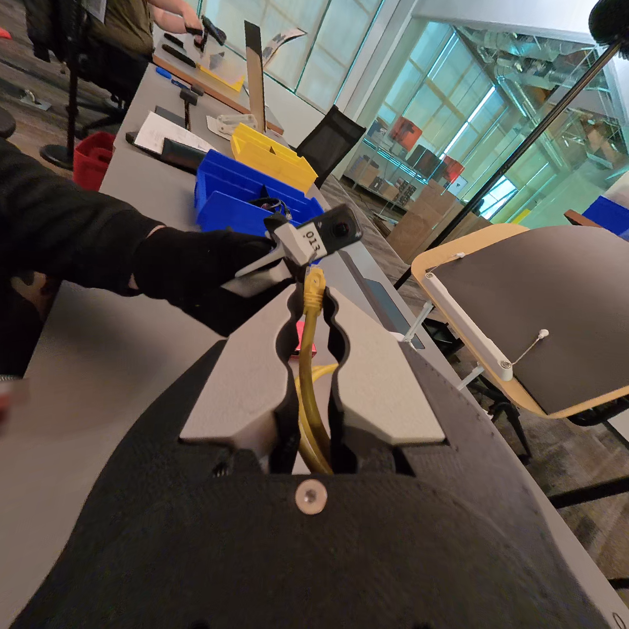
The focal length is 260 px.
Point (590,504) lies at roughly 1.9 m from the camera.
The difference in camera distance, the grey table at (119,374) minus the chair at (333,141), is -1.4 m.
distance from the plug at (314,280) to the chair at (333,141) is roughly 1.8 m
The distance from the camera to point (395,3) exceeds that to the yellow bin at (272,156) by 3.1 m.
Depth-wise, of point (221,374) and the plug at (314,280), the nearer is point (221,374).
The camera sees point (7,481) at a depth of 0.2 m.
